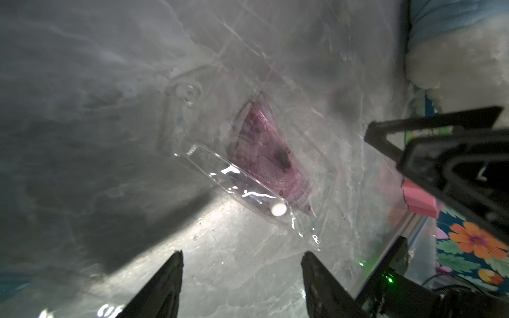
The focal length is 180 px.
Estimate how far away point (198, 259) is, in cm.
12.8
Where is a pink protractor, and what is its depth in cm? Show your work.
Location: (260, 154)
Opposite edges: (239, 111), (292, 208)
Size in the image = √((292 − 239)² + (208 − 111)²) = 111 px
Real size ≈ 10.1 cm
Distance = focal length × real size ÷ size in the image = 180 × 10.1 ÷ 111 = 16.4 cm
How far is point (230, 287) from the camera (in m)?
0.145
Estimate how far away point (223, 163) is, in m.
0.132
